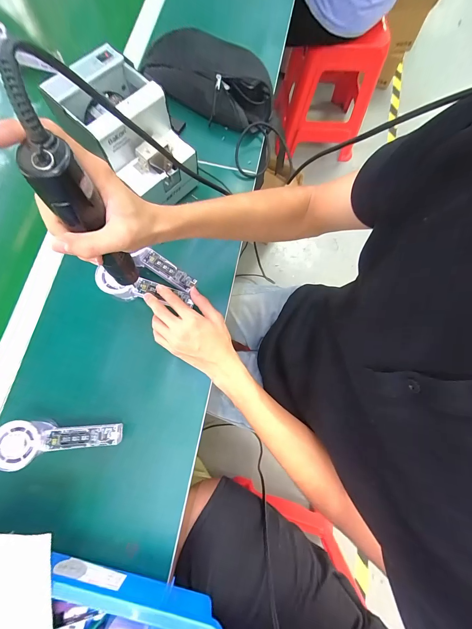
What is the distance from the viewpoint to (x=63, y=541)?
1.204 ft

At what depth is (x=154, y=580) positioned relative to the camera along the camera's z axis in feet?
1.177

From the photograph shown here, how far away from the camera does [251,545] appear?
418mm

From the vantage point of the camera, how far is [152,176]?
0.434m

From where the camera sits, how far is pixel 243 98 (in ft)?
1.798

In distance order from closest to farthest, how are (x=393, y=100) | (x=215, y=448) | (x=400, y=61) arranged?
(x=215, y=448)
(x=400, y=61)
(x=393, y=100)

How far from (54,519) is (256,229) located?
492mm

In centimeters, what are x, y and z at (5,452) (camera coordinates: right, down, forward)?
(-29.2, 17.5, 34.0)

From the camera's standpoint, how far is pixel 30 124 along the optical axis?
0.166 meters

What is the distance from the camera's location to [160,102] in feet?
1.315

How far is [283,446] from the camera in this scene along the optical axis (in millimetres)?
371

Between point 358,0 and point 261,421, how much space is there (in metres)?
1.331

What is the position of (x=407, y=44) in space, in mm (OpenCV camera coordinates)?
(895, -1407, 1395)

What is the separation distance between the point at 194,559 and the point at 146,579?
7.6 centimetres

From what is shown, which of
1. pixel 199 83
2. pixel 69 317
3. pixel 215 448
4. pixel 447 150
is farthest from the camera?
pixel 215 448

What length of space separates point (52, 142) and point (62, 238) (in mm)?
69

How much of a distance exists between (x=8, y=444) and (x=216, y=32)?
53.88 inches

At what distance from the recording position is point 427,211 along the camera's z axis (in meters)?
0.223

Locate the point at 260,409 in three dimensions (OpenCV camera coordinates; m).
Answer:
(0.036, 0.138, 0.387)

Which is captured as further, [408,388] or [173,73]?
[173,73]

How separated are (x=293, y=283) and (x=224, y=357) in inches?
40.23
